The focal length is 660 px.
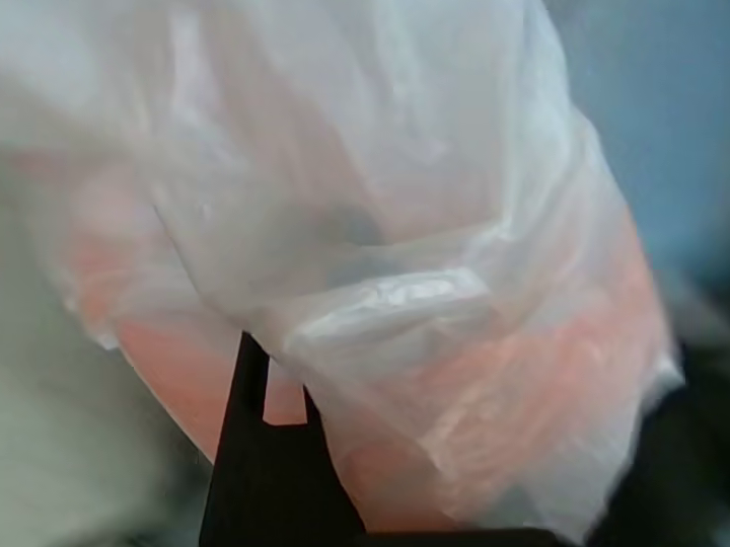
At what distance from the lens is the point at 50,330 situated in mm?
746

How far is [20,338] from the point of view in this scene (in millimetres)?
730

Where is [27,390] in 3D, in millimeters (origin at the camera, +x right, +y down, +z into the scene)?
(-412, 144, 756)

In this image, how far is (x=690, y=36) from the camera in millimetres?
1068

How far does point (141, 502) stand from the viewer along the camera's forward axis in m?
0.858

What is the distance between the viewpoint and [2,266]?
2.279 ft

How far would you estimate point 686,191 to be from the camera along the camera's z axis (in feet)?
3.573

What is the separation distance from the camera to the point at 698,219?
1.099 meters

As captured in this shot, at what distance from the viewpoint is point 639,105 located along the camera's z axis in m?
1.042

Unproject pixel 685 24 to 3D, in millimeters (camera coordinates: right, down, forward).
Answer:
(479, -378, 1065)

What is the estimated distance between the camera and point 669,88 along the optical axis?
1059mm
